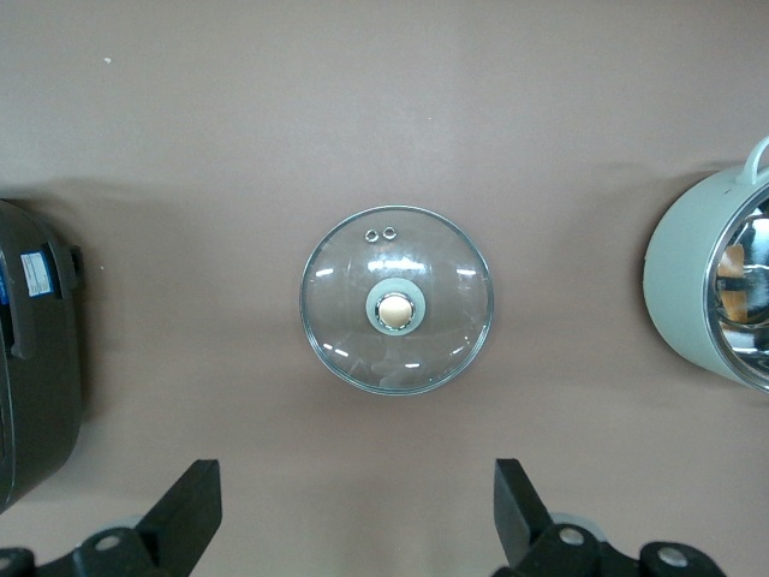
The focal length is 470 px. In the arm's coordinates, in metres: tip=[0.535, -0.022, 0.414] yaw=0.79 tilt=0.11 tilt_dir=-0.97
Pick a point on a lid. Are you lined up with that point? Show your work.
Lid: pixel (399, 297)
Where the gripper would land: (386, 280)
Gap right in the image ≈ 0.015 m
Gap up in the image ≈ -0.015 m
Image right, in the arm's axes = (cos(yaw), sin(yaw)) = (cos(0.79), sin(0.79)) = (0.704, 0.710)
Image up, in the arm's axes = (-sin(yaw), cos(yaw)) = (-0.710, 0.704)
Move = gap right × image right + gap up × image up = 0.015 × (0.704, 0.710) + (-0.015) × (-0.710, 0.704) = (0.021, 0.000) m
Goal = tip + move = (0.535, -0.022) + (0.021, 0.000) = (0.556, -0.022) m
Length of the move = √(0.021² + 0.000²) = 0.021 m
Lined up (within 0.02 m)? 0.021 ≥ 0.02, so no
